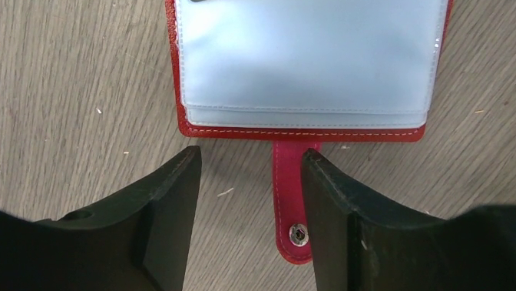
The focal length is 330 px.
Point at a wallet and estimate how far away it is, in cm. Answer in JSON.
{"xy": [307, 37], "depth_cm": 11.6}
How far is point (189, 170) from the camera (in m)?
0.122
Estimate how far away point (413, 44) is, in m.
0.115
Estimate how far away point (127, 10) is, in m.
0.129
